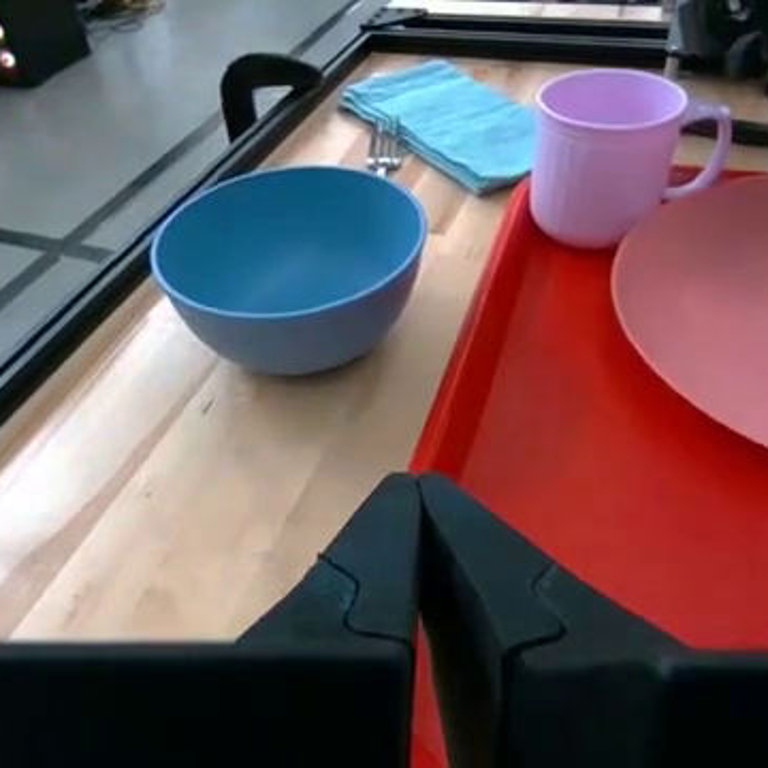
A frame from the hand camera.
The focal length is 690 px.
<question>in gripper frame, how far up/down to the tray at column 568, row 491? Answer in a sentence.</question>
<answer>For the arm to point straight at the tray at column 568, row 491, its up/down shift in the end effector's frame is 10.3cm down.</answer>
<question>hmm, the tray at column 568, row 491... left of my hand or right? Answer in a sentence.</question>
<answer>Relative to the end effector, the tray at column 568, row 491 falls on the right.</answer>
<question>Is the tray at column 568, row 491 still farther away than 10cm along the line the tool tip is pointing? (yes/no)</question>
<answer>Yes.</answer>
